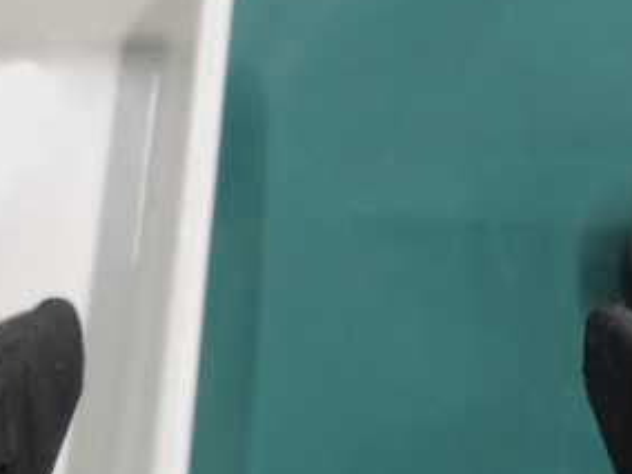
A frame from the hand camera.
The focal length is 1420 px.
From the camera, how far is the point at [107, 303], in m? 0.44
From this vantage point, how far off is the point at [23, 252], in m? 0.45
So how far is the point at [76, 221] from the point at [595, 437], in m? 0.18
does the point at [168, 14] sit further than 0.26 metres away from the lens Yep
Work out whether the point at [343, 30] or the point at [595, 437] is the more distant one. point at [343, 30]
